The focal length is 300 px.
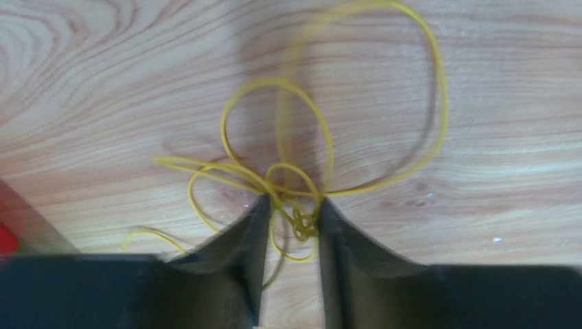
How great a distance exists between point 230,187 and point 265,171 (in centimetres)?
2.2

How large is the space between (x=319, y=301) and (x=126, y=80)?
174mm

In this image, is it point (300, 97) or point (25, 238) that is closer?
point (300, 97)

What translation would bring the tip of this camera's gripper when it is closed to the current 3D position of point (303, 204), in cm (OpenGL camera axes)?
(0.5, -0.2, -0.3)

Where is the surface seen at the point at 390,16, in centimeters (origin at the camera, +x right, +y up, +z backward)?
(3.2, 5.2, -10.1)

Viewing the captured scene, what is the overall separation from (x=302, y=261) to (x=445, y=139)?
0.106 meters

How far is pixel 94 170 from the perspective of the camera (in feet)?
0.492

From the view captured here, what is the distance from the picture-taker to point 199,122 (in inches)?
5.12

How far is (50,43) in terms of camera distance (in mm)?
115

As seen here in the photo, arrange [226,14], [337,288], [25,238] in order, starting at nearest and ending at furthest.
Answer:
[337,288]
[226,14]
[25,238]

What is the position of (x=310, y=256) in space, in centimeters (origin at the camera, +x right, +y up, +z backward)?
(0.8, -5.3, -17.6)

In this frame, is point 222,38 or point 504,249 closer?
point 222,38

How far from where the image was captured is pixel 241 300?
6.5 centimetres

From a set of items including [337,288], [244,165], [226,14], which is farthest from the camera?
[244,165]

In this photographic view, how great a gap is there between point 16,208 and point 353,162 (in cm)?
19.3

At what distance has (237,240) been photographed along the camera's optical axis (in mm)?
89

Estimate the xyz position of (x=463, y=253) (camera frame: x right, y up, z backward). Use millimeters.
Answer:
(94, -49, -166)

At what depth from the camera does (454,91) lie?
11.4cm

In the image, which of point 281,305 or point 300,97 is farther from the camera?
point 281,305

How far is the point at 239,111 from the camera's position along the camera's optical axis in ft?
0.413

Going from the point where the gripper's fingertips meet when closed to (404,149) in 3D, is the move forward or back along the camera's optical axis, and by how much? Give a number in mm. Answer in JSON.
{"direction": "back", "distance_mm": 19}

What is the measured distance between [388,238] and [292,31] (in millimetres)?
117

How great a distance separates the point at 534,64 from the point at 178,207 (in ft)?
0.560

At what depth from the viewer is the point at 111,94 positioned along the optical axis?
0.126 m

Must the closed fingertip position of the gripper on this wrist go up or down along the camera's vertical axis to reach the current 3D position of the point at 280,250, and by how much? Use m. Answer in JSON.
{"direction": "down", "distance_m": 0.032}

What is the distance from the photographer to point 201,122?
13.0 cm

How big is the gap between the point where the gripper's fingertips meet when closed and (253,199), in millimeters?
21
